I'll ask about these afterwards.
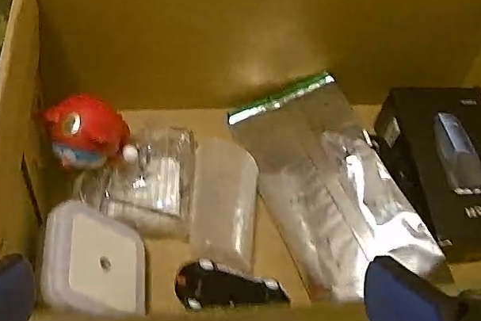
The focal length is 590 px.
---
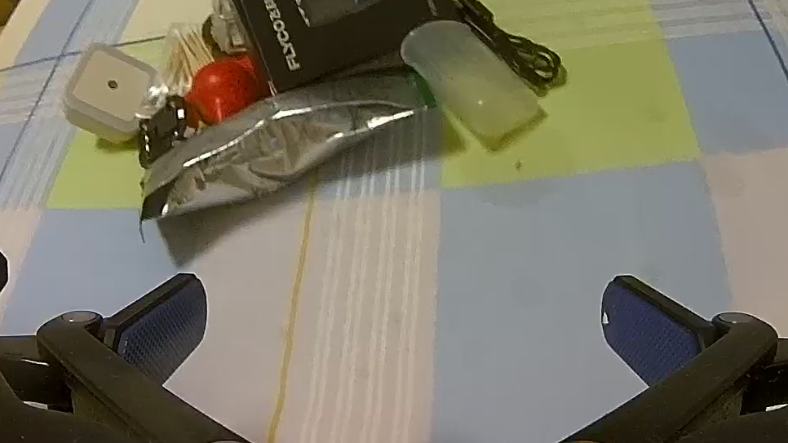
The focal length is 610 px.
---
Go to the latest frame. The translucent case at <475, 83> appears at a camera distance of 0.34 meters.
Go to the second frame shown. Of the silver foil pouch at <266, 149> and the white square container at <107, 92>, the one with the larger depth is the white square container.
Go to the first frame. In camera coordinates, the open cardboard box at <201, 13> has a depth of 0.37 meters.
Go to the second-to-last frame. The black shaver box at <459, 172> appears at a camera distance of 0.36 meters.
